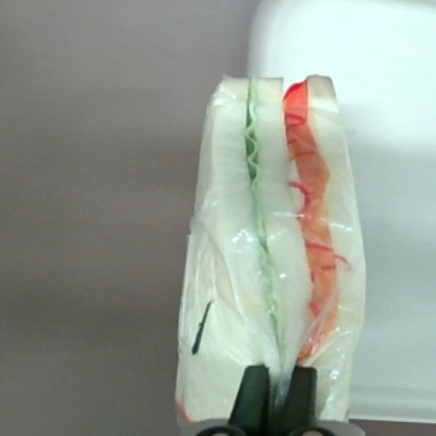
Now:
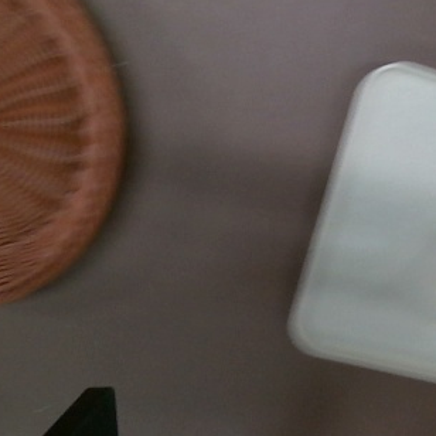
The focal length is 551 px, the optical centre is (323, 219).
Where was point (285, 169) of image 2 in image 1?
[180, 163]
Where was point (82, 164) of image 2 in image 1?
out of view
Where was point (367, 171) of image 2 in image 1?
hidden
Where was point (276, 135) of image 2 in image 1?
[157, 116]
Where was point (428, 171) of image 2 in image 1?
[388, 135]
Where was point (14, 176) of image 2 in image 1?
out of view
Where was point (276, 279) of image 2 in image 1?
hidden
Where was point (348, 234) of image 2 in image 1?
hidden
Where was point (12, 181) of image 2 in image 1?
out of view
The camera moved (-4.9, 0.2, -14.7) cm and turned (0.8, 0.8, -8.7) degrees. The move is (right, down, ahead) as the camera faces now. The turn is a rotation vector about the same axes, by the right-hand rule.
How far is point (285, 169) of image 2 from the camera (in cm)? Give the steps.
Same point in image 1: (180, 163)
Lens distortion: small
Corrected for the turn = (180, 163) rotated by (-0.8, -0.8, 8.7) degrees = (182, 149)
Shift in x = 182 - 285 = -103 px
Pixels from centre = 182 - 323 = -141 px
Depth = (focal length * move right - pixels from centre * move ahead) / shift = (551 * (-4.9) - (-141) * (-14.7)) / (-103) = (-2699.9 - 2072.7) / (-103) = -4772.6 / (-103) = 46.3 cm
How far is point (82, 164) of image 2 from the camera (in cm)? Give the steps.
Same point in image 1: out of view, so can't triangulate
Depth ≈ 43.3 cm
